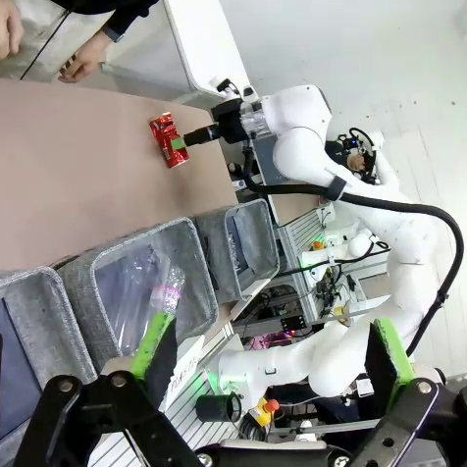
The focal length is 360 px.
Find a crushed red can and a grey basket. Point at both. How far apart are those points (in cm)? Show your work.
Crushed red can: at (163, 126), depth ~ 78.8 cm
Grey basket: at (250, 217), depth ~ 105.4 cm
Gap in the image plane ~ 28.6 cm
Depth gap = 105.4 - 78.8 = 26.6 cm
Distance = sqrt(gap in the image plane**2 + depth gap**2) = sqrt(28.6**2 + 26.6**2) = 39.1 cm
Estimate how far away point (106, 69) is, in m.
1.97
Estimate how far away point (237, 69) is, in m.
1.50
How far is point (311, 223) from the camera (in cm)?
250.3
